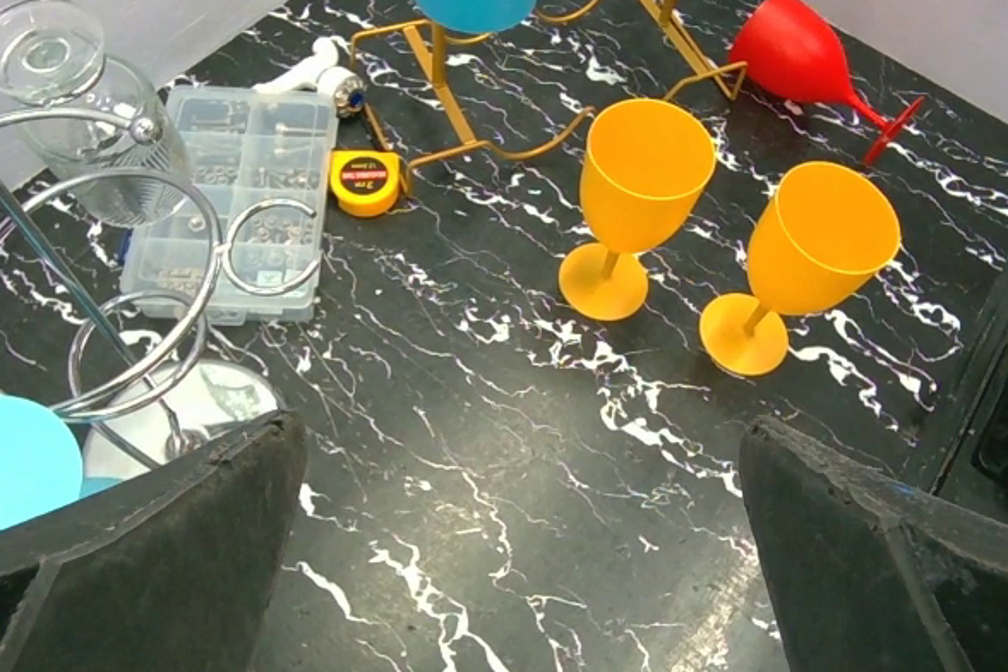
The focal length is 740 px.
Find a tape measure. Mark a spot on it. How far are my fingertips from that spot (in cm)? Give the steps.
Where the fingertips would meet: at (518, 429), depth ~ 14.9 cm
Tape measure: at (364, 170), depth ~ 61.9 cm
Ahead = object depth - fingertip depth = 61.9 - 14.9 = 47.0 cm
Right of the fingertips ~ -13.6 cm
Down from the fingertips ~ -16.0 cm
Total distance = sqrt(ahead**2 + right**2 + down**2) = sqrt(47.0**2 + (-13.6)**2 + (-16.0)**2) = 51.5 cm
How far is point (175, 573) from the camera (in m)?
0.098
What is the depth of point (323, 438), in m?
0.535
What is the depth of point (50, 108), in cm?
33.1
